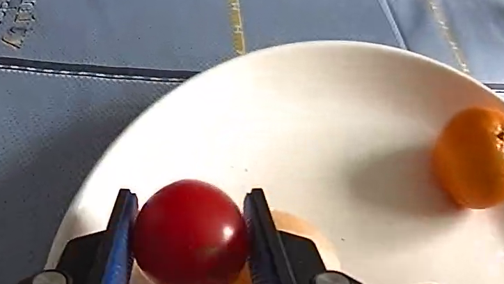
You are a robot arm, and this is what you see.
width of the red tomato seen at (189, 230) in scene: 3.0 cm
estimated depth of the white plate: 18.9 cm
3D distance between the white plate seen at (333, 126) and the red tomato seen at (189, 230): 11.2 cm
